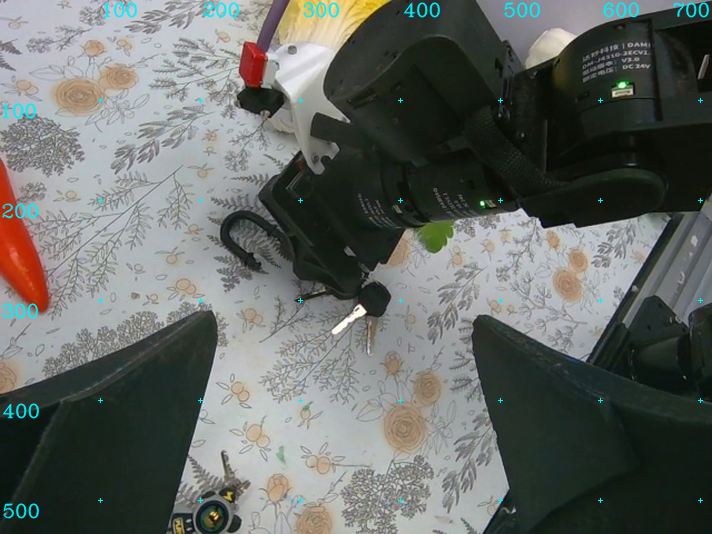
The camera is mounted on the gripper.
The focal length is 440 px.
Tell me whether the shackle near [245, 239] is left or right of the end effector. left
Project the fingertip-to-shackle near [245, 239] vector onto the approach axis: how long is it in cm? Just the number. 18.8
